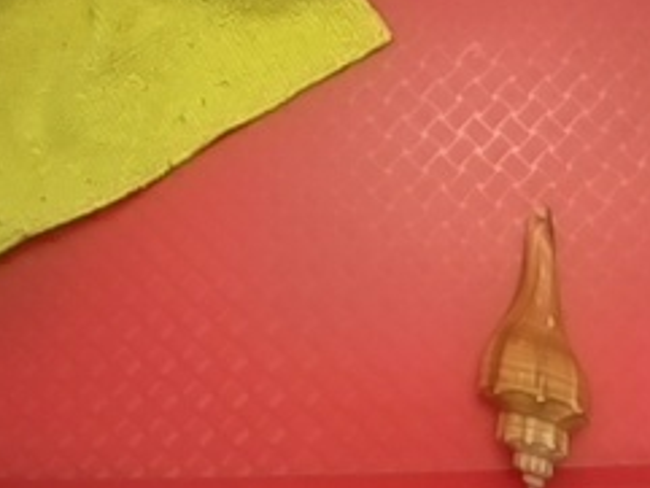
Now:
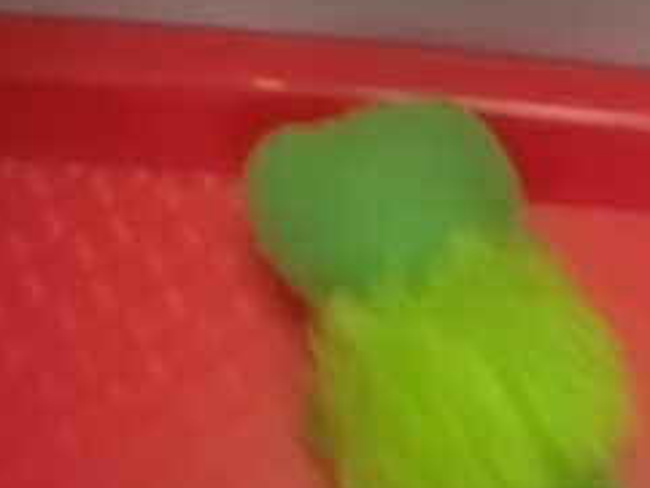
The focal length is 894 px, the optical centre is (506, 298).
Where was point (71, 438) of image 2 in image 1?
out of view
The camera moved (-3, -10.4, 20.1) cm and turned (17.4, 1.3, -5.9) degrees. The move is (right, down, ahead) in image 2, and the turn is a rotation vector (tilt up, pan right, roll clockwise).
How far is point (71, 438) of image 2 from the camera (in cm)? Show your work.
Same point in image 1: out of view, so can't triangulate
Estimated depth ≈ 14.7 cm
